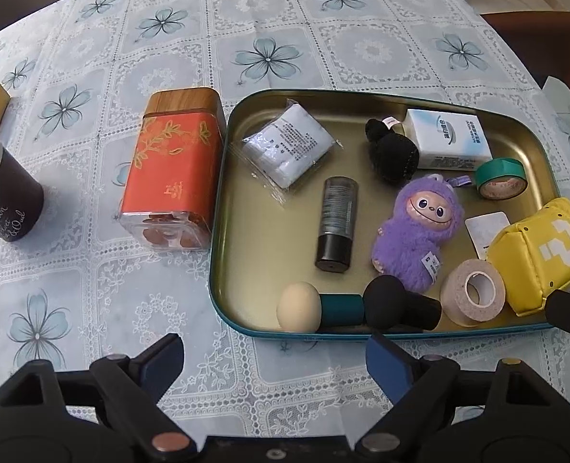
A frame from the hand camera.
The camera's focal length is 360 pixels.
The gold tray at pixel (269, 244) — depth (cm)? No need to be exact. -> 28 centimeters
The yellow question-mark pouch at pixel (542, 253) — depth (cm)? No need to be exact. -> 20 centimeters
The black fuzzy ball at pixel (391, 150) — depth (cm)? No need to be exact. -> 28 centimeters
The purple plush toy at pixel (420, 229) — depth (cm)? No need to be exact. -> 25 centimeters
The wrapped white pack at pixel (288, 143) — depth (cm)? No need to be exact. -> 29 centimeters
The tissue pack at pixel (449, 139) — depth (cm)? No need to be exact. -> 29 centimeters
